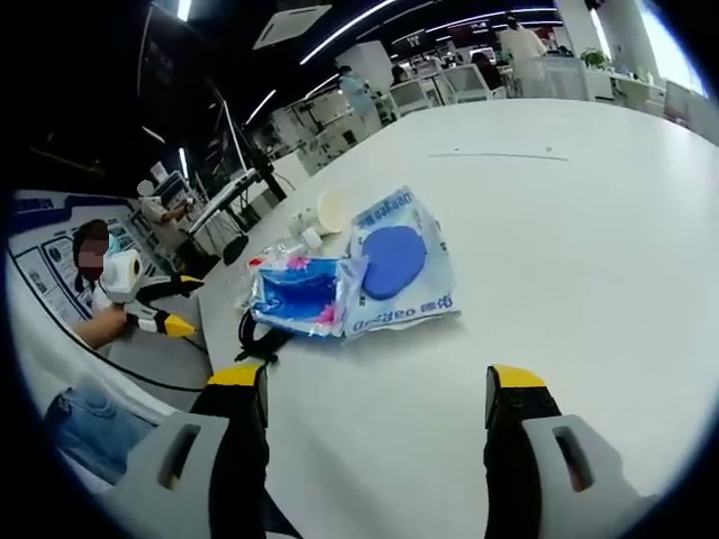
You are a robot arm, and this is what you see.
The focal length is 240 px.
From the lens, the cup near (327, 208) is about 35.6 cm away.
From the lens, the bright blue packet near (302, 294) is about 24.8 cm away.
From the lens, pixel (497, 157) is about 34.9 cm away.
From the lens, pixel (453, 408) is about 13.5 cm away.
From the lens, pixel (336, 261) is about 23.2 cm away.
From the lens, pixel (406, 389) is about 16.1 cm away.
